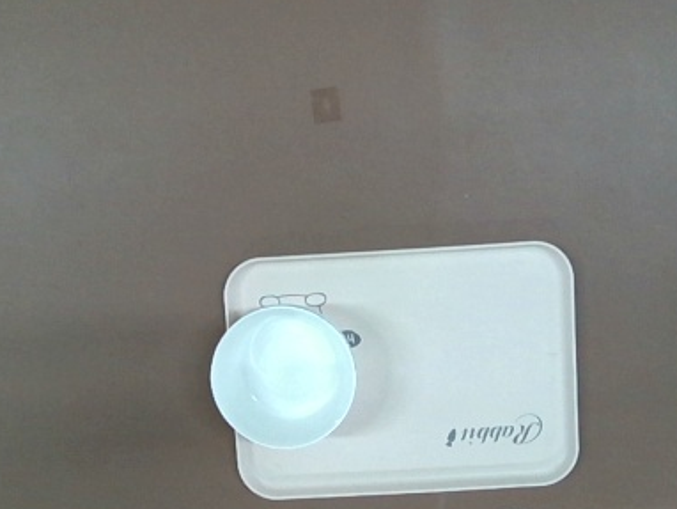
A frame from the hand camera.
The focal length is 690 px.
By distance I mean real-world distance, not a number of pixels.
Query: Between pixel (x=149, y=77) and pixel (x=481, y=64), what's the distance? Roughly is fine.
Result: 0.29 meters
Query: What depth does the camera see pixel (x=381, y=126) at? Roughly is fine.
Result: 0.60 meters
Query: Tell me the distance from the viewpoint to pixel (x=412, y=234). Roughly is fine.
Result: 0.61 meters
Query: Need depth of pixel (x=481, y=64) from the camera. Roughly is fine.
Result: 0.59 meters
